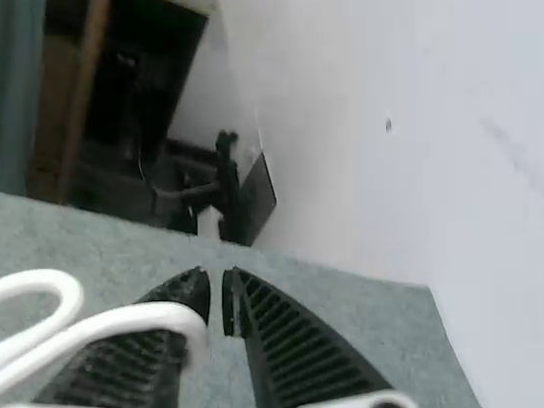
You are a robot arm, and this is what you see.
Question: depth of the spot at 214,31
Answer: ~160.3 cm.

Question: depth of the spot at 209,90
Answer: ~173.6 cm.

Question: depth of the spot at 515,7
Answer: ~59.0 cm.

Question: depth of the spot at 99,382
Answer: ~8.3 cm.

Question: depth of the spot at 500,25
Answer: ~61.3 cm.

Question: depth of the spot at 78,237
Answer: ~47.2 cm.

